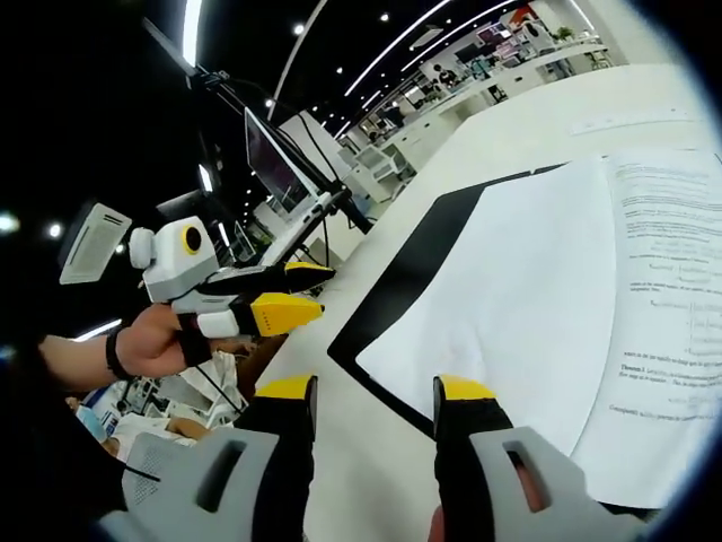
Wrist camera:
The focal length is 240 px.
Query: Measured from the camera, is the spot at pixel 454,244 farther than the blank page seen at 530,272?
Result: Yes
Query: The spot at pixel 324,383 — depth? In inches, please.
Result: 10.1 in
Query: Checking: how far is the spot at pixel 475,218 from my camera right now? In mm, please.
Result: 269 mm
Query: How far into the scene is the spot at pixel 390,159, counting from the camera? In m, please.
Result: 2.814 m
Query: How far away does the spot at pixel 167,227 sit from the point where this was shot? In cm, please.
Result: 15.0 cm
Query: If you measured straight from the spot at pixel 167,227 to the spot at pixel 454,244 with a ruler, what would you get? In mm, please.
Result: 299 mm
